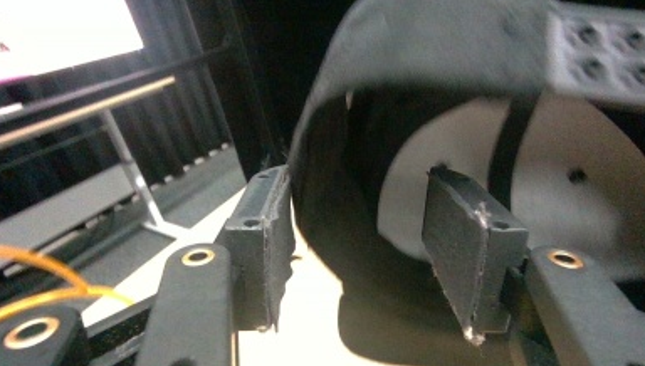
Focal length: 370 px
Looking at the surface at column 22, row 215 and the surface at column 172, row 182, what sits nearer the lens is the surface at column 22, row 215.
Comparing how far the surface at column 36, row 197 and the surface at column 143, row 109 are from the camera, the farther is the surface at column 143, row 109.
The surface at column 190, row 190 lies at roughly 2.3 m from the camera.
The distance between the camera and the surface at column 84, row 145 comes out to 1.9 m.
